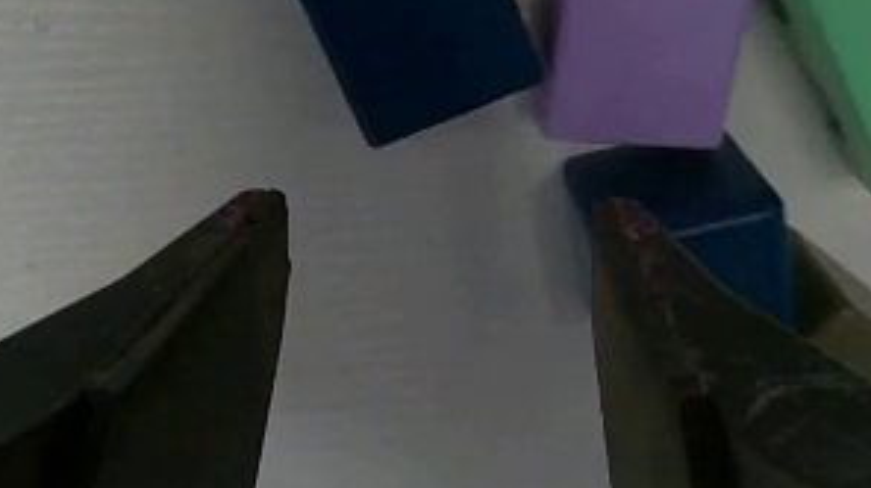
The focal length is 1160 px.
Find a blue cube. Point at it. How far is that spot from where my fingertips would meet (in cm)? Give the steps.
Where the fingertips would meet: pixel (433, 220), depth ≈ 14.9 cm
Blue cube: pixel (690, 207), depth ≈ 17.9 cm
Forward = object depth - fingertip depth = 17.9 - 14.9 = 3.0 cm
Right of the fingertips ≈ 3.9 cm
Down from the fingertips ≈ 0.1 cm
Total distance = √(forward² + right² + down²) = √(3.0² + 3.9² + 0.1²) = 4.9 cm
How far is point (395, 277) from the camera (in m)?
0.207
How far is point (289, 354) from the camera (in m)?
0.210
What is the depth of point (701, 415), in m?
0.080
